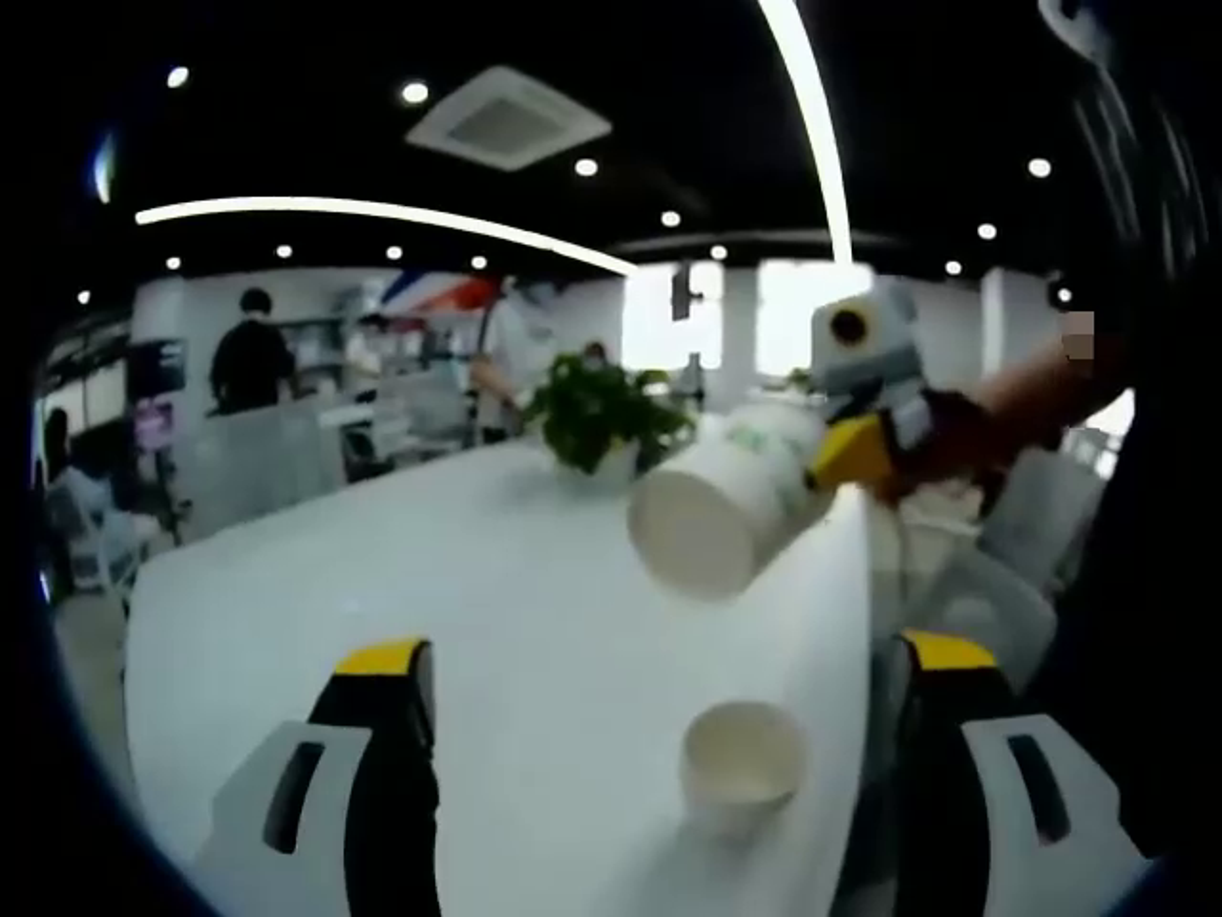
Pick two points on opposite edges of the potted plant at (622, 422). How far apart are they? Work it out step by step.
Actual size: about 34.1 cm
Opposite edges: (529, 404), (678, 434)
Apparent size = sqrt((678 - 529)^2 + (434 - 404)^2) = 152 px
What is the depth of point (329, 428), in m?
2.055
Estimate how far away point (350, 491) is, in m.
0.847
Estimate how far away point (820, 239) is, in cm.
386.7
